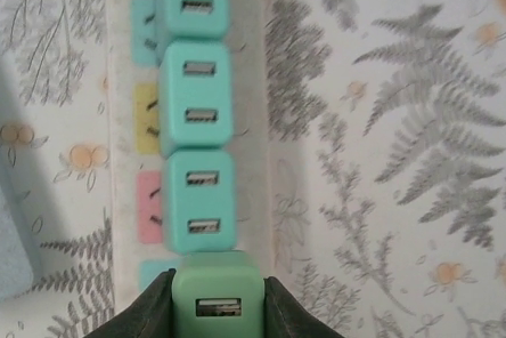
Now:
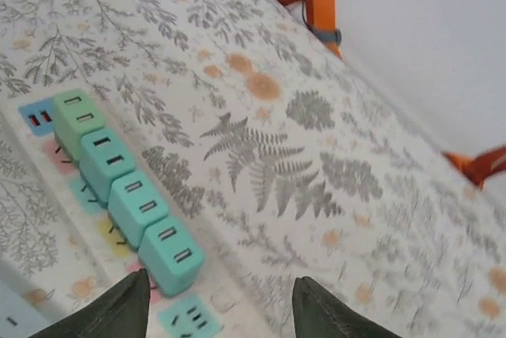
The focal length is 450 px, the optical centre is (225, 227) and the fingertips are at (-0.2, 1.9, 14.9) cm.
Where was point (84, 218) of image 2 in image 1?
[125, 66]
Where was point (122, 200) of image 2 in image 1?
[169, 83]
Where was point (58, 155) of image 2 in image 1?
out of view
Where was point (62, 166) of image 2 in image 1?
out of view
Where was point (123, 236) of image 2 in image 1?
[158, 127]
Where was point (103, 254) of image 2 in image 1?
[121, 134]
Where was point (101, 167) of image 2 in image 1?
[169, 8]
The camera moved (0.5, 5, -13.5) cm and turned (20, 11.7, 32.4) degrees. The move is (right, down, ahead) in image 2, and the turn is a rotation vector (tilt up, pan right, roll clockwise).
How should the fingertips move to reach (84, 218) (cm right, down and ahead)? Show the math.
Match in image 1: (125, 66)
Lens distortion: small
With the camera's turn undone = (125, 66) rotated by (-20, -11.7, -32.4) degrees = (1, 323)
Parallax in y = 323 - 218 = 105 px
Pixels from centre = 323 - 227 = 96 px
Depth = (focal length * move down - pixels from centre * move ahead) / parallax = (450 * 5 - 96 * (-13.5)) / 105 = (2250 - (-1296)) / 105 = 3546 / 105 = 33.8 cm
Right of the camera = (x - centre x) * depth / focal length = (84 - 225) * 33.8 / 450 = -10.6 cm
Down from the camera = (y - centre y) * depth / focal length = (218 - 227) * 33.8 / 450 = -0.7 cm
Offset = (right, down, depth) - fingertips = (-10.6, -0.7, 33.8) - (-0.2, 1.9, 14.9) = (-10.4, -2.6, 18.9) cm
Between the fingers? no
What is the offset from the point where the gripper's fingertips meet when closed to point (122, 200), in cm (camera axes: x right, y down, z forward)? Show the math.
Match in image 1: (169, 83)
Lens distortion: small
With the camera's turn undone = (169, 83) rotated by (-20, -11.7, -32.4) degrees = (52, 313)
Parallax in y = 313 - 200 = 113 px
Pixels from centre = 313 - 227 = 86 px
Depth = (focal length * move down - pixels from centre * move ahead) / parallax = (450 * 5 - 86 * (-13.5)) / 113 = (2250 - (-1161)) / 113 = 3411 / 113 = 30.2 cm
Right of the camera = (x - centre x) * depth / focal length = (122 - 225) * 30.2 / 450 = -6.9 cm
Down from the camera = (y - centre y) * depth / focal length = (200 - 227) * 30.2 / 450 = -1.8 cm
Offset = (right, down, depth) - fingertips = (-6.9, -1.8, 30.2) - (-0.2, 1.9, 14.9) = (-6.7, -3.7, 15.3) cm
Between the fingers? no
